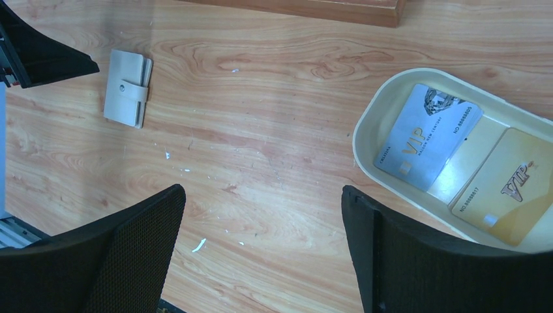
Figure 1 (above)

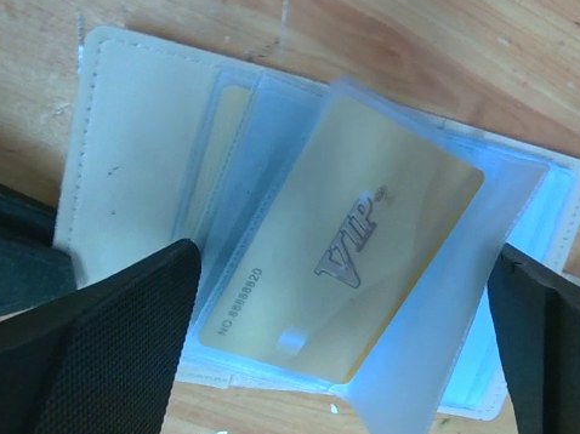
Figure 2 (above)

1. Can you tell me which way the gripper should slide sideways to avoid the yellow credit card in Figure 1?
Left
